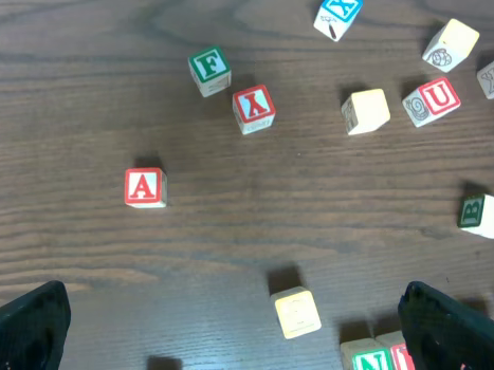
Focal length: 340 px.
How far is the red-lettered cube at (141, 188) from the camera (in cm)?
28.2
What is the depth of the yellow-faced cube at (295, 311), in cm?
25.7
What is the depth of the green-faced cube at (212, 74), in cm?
30.8
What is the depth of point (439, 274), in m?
0.307
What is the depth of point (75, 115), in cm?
33.0
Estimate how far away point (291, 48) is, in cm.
34.5
